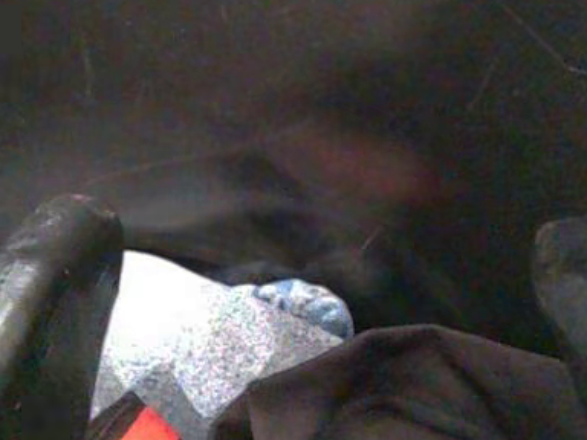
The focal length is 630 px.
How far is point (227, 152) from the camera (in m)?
0.194
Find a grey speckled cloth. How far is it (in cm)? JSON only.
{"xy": [190, 339], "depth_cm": 21.2}
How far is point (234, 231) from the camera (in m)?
0.215
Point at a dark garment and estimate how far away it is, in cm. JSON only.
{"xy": [416, 431], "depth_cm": 16.6}
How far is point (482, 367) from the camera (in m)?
0.161
